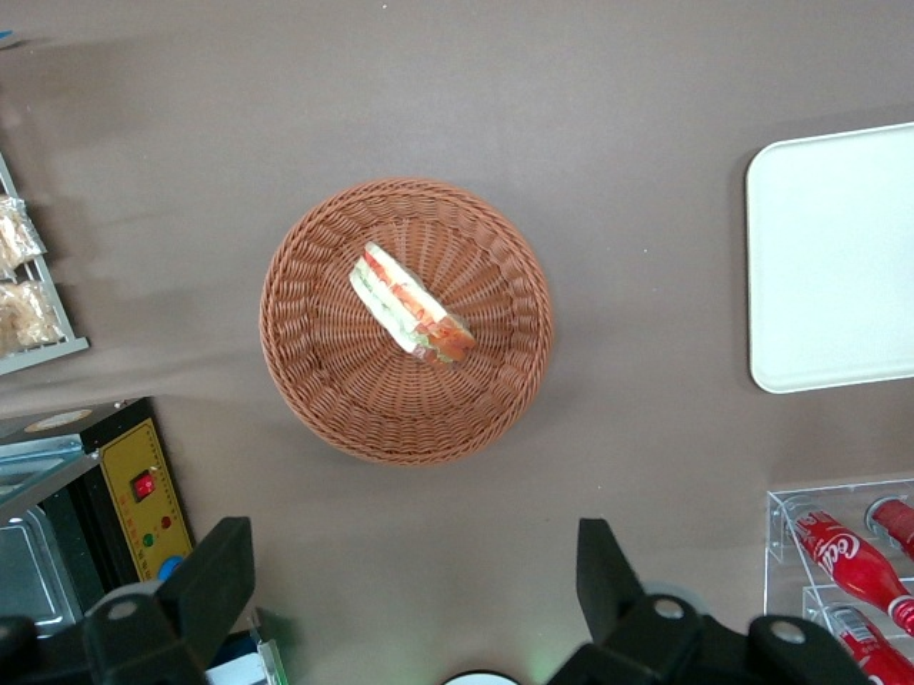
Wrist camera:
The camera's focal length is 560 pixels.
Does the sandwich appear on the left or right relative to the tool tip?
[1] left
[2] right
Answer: [1]
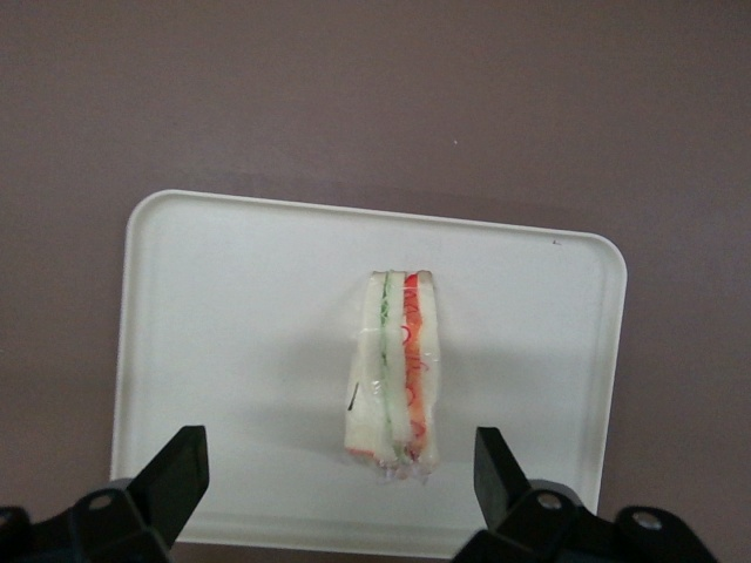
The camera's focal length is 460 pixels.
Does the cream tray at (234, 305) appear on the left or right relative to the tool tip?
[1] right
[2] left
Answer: [2]
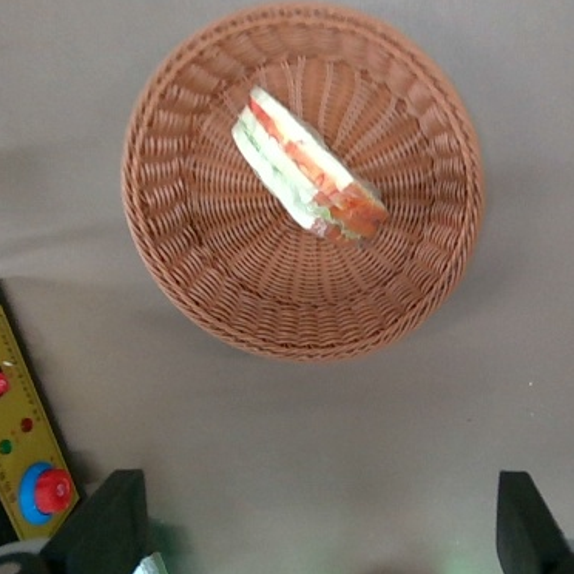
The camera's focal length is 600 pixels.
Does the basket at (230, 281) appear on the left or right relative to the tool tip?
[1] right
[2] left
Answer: [2]
